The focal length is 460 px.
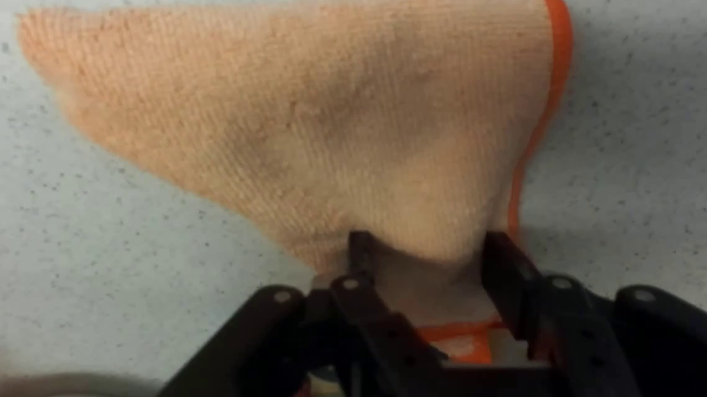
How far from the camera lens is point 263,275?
0.639 feet

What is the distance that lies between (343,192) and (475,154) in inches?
1.85

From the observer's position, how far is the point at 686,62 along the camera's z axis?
0.486 feet

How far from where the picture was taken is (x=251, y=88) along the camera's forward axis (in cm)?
13.9

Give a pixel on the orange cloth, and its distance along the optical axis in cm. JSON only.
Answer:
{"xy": [287, 105], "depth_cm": 14.3}

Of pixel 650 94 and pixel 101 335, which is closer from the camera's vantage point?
pixel 650 94

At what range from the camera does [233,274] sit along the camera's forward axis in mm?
194

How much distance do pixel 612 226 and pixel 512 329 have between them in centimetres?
7.0

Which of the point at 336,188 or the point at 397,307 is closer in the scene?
the point at 336,188

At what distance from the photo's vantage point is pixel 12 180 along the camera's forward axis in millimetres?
167

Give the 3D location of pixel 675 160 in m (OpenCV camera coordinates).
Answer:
(0.115, -0.014, 0.167)

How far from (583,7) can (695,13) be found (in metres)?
0.03

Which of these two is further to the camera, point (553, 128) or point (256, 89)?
point (553, 128)

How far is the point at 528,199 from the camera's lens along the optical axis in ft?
0.57

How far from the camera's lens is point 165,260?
190mm

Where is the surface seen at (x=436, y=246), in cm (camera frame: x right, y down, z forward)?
(3.0, 1.8, 16.8)

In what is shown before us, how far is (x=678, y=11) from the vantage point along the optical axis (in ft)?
0.46

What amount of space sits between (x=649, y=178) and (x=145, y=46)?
178 millimetres
